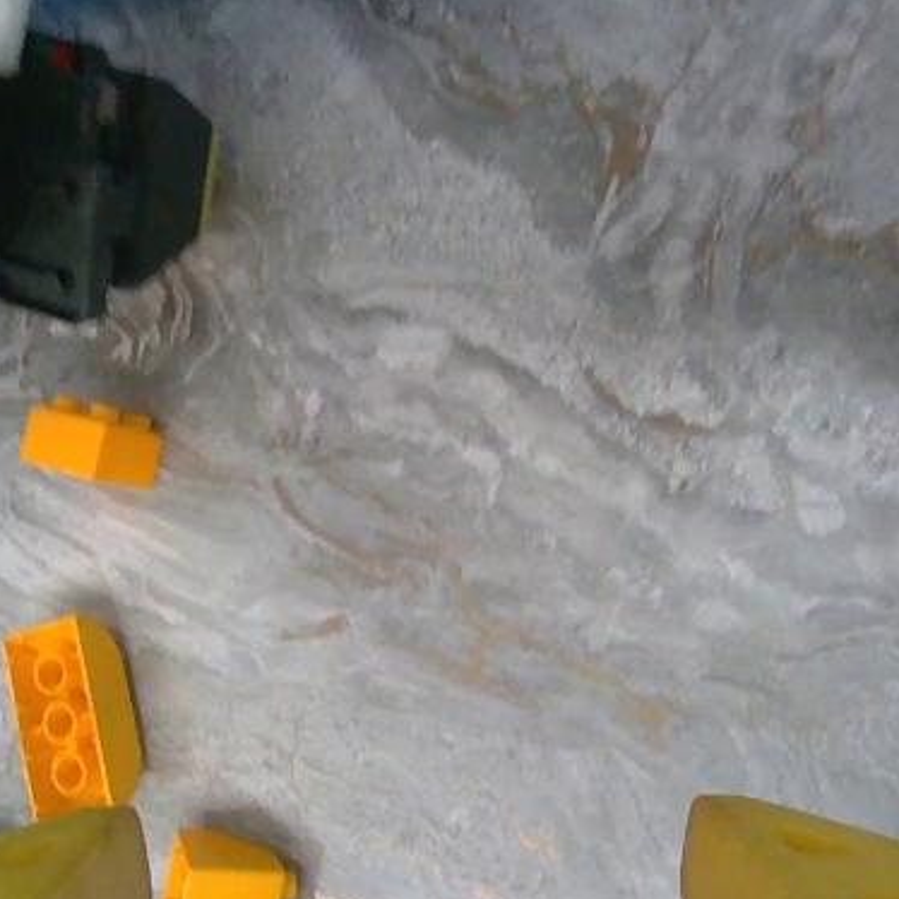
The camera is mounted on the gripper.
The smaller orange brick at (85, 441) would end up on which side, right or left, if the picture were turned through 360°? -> left
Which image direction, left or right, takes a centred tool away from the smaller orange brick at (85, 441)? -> right
